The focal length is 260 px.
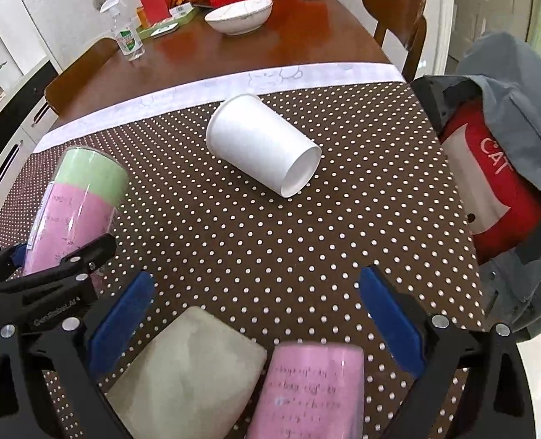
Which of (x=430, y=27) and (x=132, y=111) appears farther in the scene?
(x=430, y=27)

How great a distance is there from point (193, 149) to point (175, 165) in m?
0.029

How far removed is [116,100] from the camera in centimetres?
43.3

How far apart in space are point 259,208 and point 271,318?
99 millimetres

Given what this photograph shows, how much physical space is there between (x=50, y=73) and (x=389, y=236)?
1.733 metres

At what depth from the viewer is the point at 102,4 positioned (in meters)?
0.697

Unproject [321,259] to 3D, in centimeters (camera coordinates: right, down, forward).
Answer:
(4.1, 3.2, 20.1)

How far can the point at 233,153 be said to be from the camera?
0.724 ft

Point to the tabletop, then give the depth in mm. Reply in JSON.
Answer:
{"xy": [296, 42], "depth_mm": 402}

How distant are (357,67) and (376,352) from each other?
36.5cm

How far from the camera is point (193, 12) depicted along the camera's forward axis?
69.7 cm

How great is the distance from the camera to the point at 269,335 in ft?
0.587

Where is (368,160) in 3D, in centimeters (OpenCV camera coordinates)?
(9.8, -5.6, 23.8)

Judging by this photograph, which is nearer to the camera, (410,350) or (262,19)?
(410,350)

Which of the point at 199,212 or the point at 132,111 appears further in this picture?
the point at 132,111

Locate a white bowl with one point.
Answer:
(239,14)

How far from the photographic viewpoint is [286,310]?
187 mm

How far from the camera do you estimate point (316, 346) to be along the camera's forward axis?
0.410 ft

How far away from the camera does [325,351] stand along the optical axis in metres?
0.122
